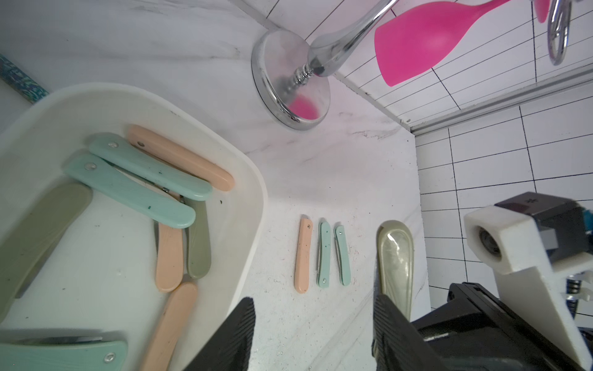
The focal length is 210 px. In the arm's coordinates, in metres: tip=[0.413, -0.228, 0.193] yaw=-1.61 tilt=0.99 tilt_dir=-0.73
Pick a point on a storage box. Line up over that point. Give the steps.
Storage box: at (250, 180)
Where the gripper would land: (196, 268)
Error right in the picture ≈ 0.031 m
Error up in the picture ≈ 0.082 m
Picture right, in the arm's axes = (cos(yaw), sin(yaw)) = (cos(-1.61), sin(-1.61)) = (-0.039, -0.999)
Picture up, in the arm's axes = (-sin(yaw), cos(yaw)) = (0.999, -0.039)
Move = error right × picture right + error up × picture up = 0.031 × (-0.039, -0.999) + 0.082 × (0.999, -0.039) = (0.081, -0.034) m
Target = tip + move = (0.413, -0.228) + (0.081, -0.034) = (0.494, -0.262) m
Length of the move = √(0.081² + (-0.034)²) = 0.088 m
Lined up before the move (within 0.02 m)? 0.088 ≥ 0.02, so no
